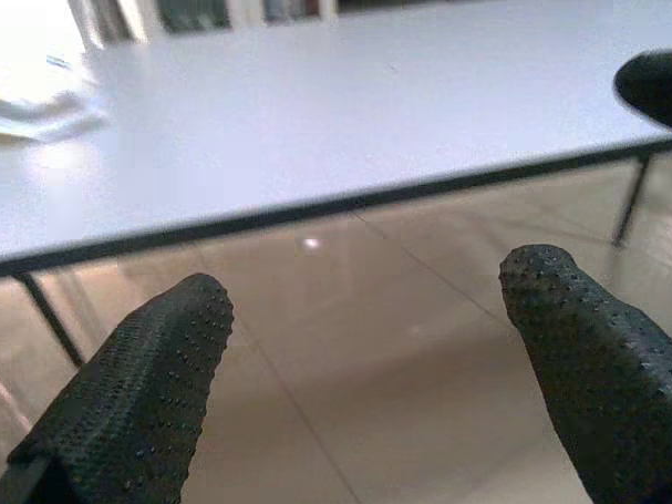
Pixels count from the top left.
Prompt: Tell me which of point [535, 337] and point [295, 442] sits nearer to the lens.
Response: point [535, 337]

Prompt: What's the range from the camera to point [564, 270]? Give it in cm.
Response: about 9.0 centimetres

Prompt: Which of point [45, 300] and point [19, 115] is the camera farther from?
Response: point [45, 300]

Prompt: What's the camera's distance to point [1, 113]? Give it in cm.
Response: about 34.3 centimetres

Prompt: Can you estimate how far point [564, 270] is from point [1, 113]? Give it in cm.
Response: about 41.0 centimetres

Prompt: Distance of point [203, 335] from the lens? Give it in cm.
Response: about 8.7 centimetres

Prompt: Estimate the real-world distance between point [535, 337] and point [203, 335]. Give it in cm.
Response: about 6.5 centimetres

